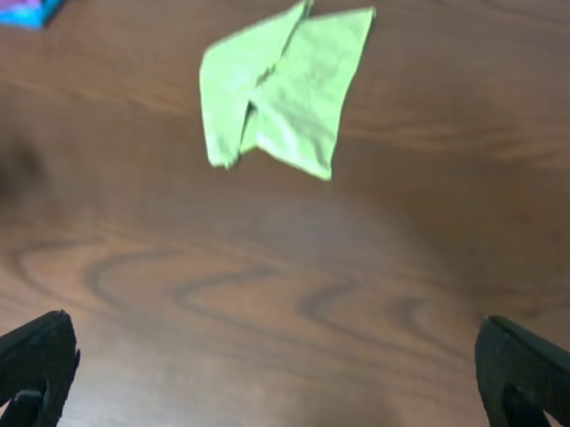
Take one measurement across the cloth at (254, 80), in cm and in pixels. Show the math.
Physical size ≈ 19.3 cm
Edge pixels: (200, 71), (345, 95)
Size in the image = √((345 - 200)² + (95 - 71)²) = 147 px
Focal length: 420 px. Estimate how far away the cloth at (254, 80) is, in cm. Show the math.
Depth = focal length × physical size / size in the image = 420 × 19.3 / 147 = 55.1 cm
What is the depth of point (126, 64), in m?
0.571
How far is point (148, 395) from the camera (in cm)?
39.4
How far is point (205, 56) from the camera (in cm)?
56.1
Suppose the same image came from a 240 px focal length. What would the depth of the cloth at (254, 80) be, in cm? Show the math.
Depth = focal length × physical size / size in the image = 240 × 19.3 / 147 = 31.5 cm
